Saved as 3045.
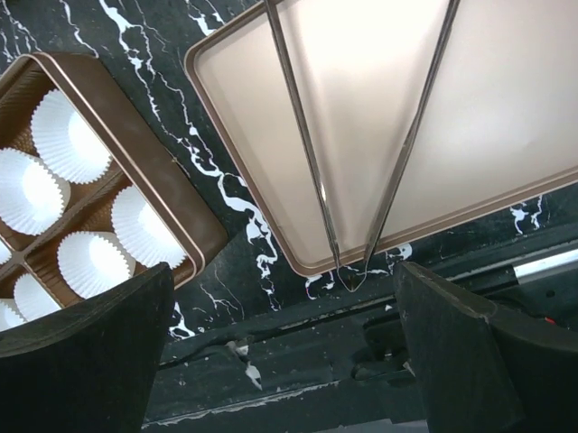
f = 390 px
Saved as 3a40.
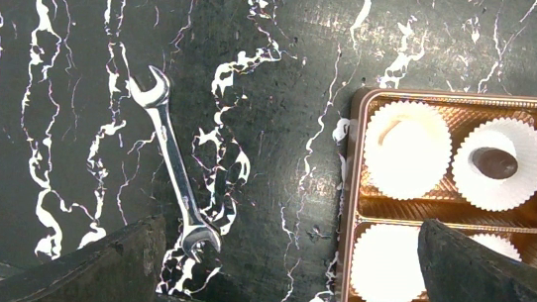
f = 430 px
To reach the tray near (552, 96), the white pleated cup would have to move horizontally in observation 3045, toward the right.
